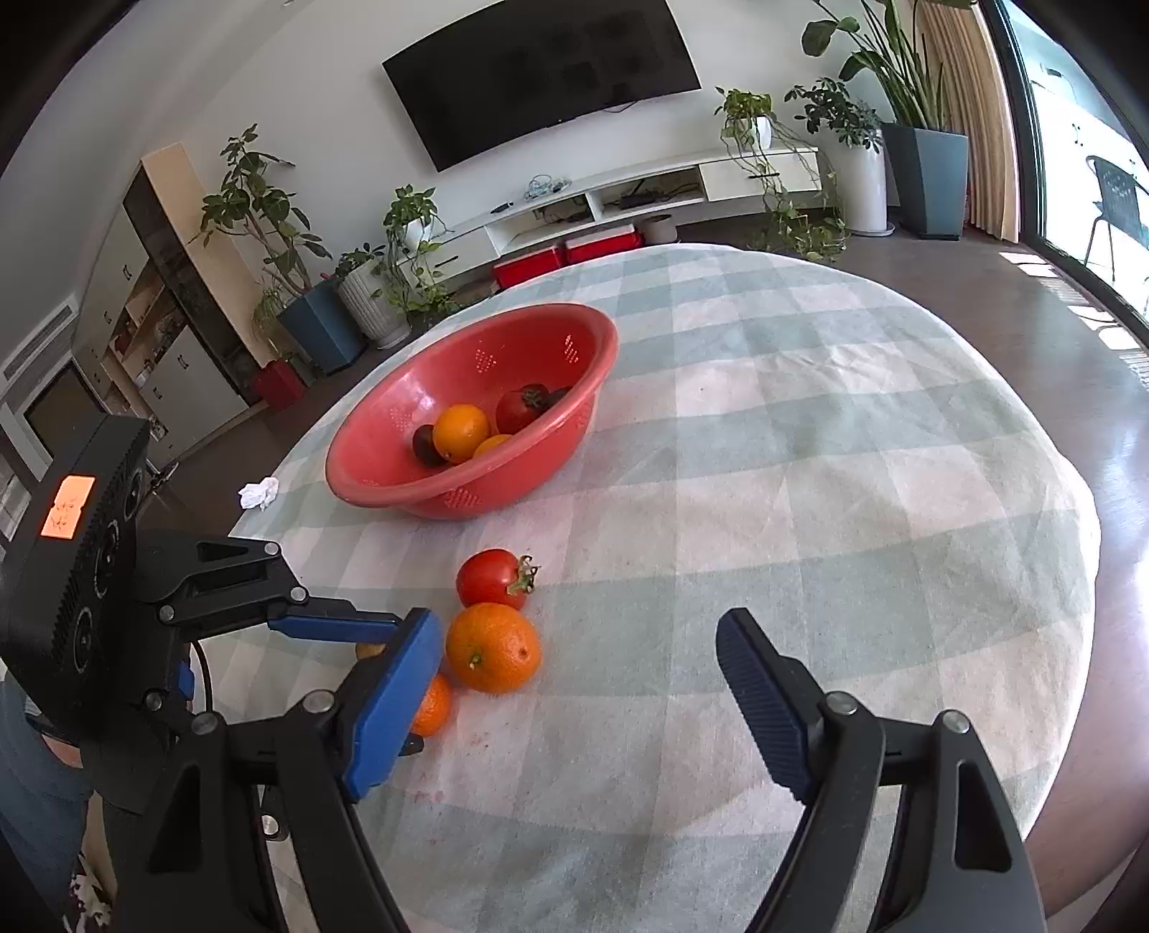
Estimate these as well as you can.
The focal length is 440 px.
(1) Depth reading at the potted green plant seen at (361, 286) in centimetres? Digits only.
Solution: 188.3
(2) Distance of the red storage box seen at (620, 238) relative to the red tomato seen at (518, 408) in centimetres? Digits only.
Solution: 190.7
